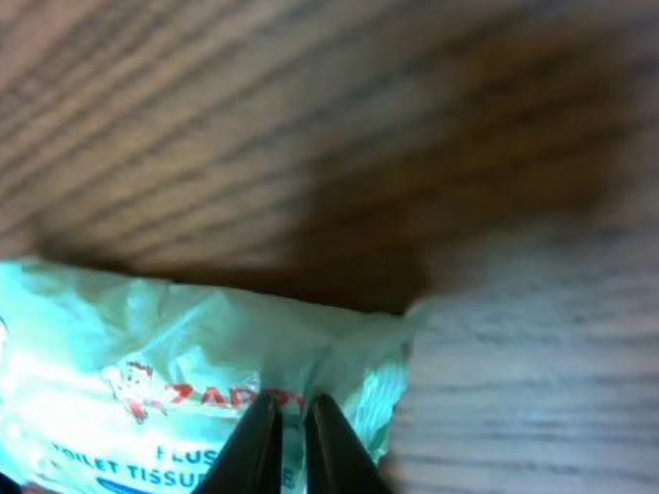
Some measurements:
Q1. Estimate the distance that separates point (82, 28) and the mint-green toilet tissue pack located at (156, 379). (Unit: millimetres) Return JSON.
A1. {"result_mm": 82}

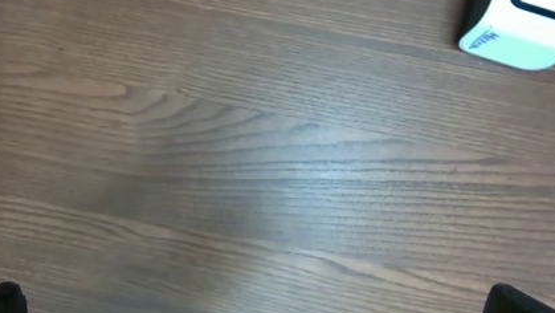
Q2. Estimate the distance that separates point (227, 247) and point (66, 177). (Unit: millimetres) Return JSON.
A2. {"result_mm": 164}

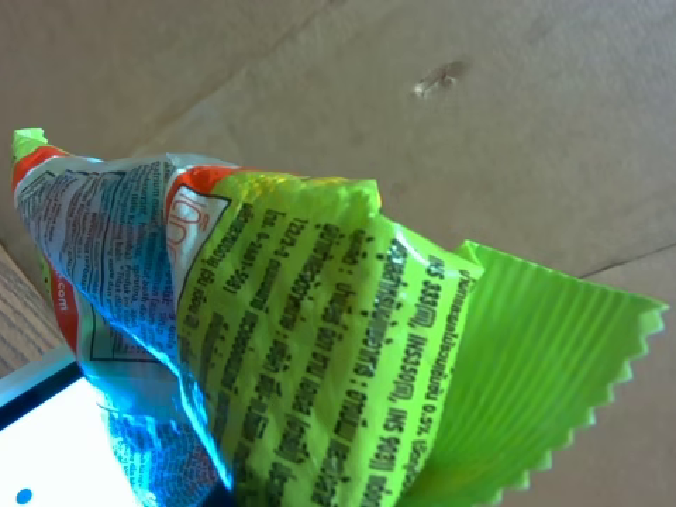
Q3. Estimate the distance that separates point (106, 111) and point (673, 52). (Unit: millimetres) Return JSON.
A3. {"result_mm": 236}

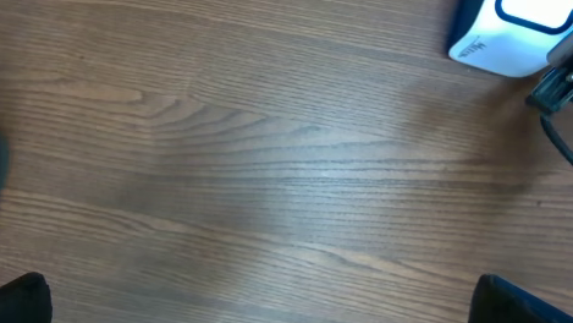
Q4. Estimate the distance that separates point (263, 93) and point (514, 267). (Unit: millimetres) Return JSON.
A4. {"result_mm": 318}

